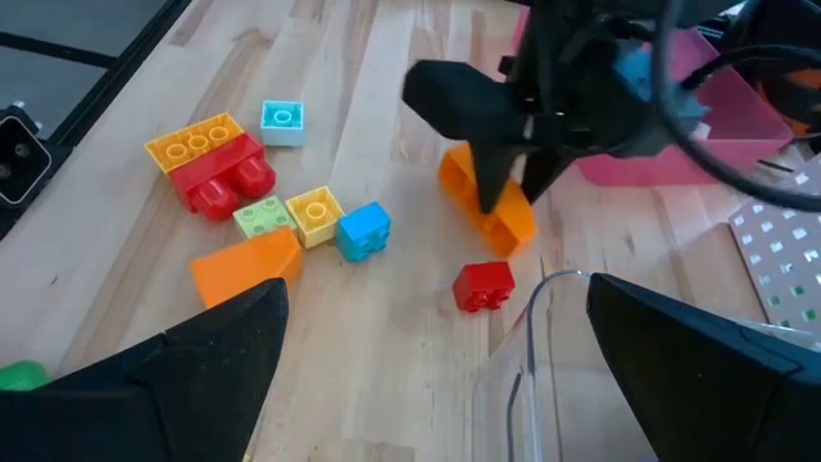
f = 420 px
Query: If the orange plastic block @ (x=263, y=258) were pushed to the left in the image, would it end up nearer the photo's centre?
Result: No.
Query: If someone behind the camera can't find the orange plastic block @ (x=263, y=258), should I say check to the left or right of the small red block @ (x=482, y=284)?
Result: Left.
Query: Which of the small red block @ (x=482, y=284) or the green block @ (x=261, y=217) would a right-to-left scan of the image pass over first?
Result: The small red block.
